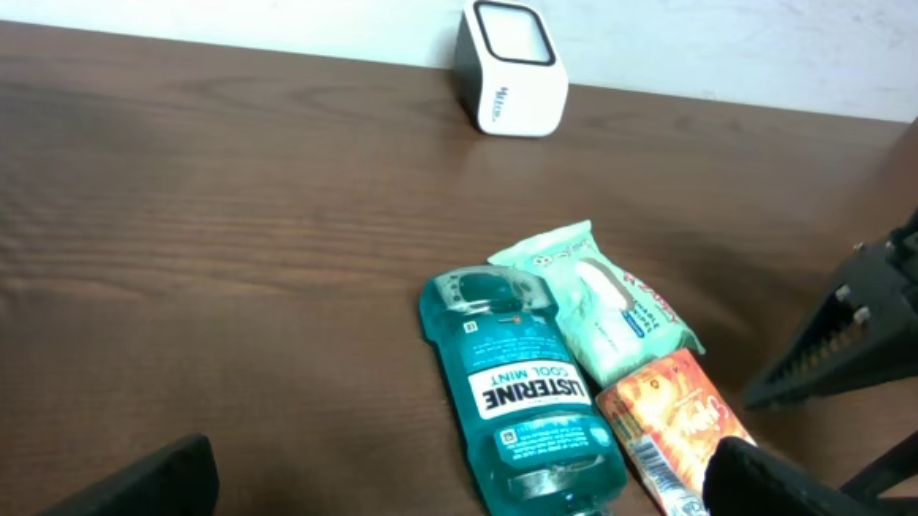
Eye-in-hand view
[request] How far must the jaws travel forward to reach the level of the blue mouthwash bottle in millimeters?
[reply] 89
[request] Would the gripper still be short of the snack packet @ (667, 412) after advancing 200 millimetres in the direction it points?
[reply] No
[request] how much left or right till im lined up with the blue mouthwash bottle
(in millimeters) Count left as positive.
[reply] -36
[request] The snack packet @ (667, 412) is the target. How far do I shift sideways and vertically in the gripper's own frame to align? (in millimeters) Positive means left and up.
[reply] -98, -85
